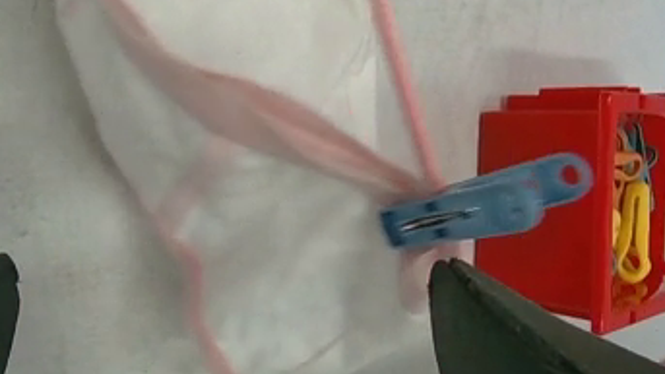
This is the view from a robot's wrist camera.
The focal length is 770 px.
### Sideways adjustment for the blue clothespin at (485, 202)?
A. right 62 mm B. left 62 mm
A

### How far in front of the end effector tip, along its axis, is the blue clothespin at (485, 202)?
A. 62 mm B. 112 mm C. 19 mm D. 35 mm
D

